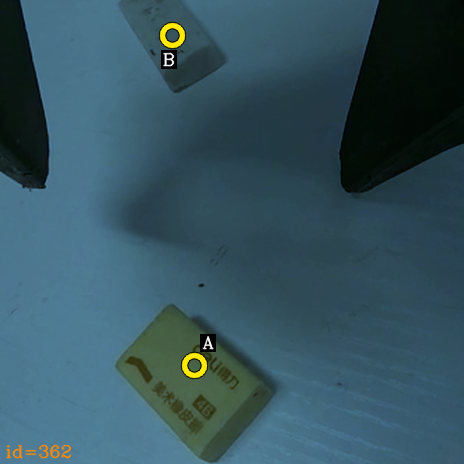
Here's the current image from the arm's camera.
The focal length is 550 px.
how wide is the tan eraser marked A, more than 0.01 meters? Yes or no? Yes
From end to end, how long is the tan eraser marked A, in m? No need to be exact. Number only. 0.03
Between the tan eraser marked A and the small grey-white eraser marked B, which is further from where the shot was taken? small grey-white eraser
